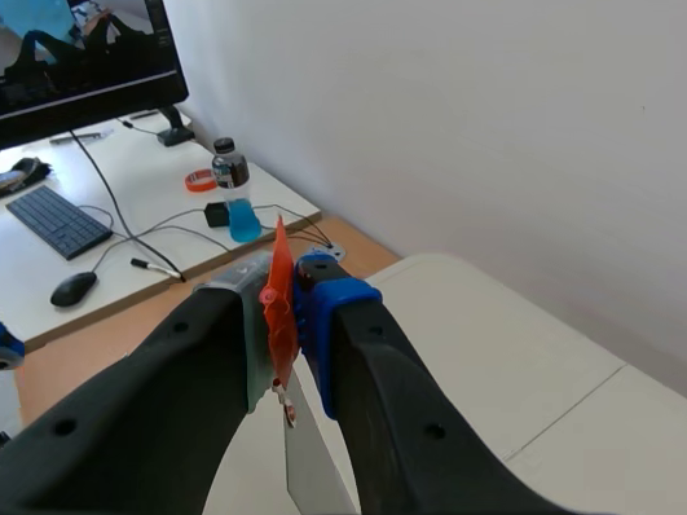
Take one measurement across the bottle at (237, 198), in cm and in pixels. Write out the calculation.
True span ≈ 22.7 cm
Edges: (221, 139), (250, 240)
Apparent span = sqrt((250 - 221)^2 + (240 - 139)^2) = 105 px
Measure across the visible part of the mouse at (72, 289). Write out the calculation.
True span ≈ 9.1 cm
Edges: (56, 306), (90, 272)
Apparent span = sqrt((90 - 56)^2 + (306 - 272)^2) = 48 px
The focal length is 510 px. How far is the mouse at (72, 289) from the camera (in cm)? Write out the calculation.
Depth = focal length * true span / apparent span = 510 * 9.1 / 48 = 96.7 cm
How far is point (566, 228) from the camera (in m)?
0.662
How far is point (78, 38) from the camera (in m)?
1.189
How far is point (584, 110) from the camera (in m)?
0.576
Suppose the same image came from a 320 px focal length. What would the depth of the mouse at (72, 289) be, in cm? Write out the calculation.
Depth = focal length * true span / apparent span = 320 * 9.1 / 48 = 60.7 cm
